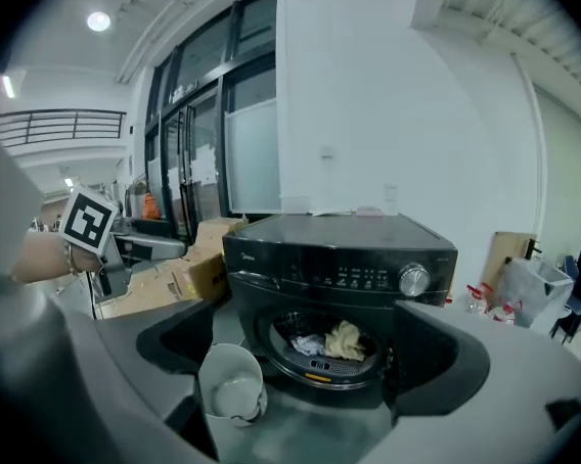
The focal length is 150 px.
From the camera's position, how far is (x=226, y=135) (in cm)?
163.7

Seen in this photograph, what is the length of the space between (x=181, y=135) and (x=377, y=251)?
287.1 centimetres

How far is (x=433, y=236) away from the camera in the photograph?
11.27 inches

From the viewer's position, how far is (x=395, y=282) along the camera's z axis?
0.862 feet

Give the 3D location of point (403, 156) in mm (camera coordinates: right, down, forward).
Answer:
(724, -489, 793)

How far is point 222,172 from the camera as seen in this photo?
1.720m

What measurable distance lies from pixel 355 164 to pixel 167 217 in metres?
3.159

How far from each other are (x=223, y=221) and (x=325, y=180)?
1108mm

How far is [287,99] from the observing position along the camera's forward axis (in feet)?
3.189

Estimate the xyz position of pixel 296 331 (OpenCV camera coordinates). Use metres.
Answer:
(0.020, 0.440, 0.613)

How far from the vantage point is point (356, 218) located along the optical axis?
0.561 m

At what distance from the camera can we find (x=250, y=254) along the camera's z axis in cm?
39.8

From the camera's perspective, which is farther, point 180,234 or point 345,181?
point 180,234

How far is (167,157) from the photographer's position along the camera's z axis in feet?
7.243

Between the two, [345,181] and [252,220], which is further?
[252,220]

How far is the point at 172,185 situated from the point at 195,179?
0.721 meters

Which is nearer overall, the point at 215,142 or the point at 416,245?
the point at 416,245
